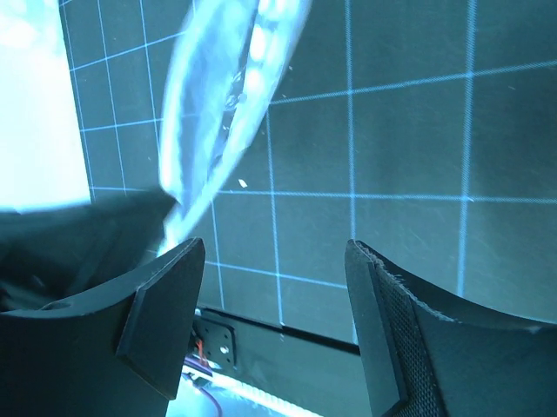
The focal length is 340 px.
**The point at (328, 264) vs the point at (52, 237): is the first one nearer the camera?**
No.

**How far is the point at (284, 134) away from the point at (247, 215)?**
About 12.0 centimeters.

**For the log: distance between the point at (238, 284) and the point at (52, 237)?**
It comes to 33.8 centimeters.

**What's the camera depth reading for the point at (347, 201)?**
Around 37.4 centimeters.

**Please report the distance between the lens and the point at (284, 134).**
Looks like 40.1 centimeters.

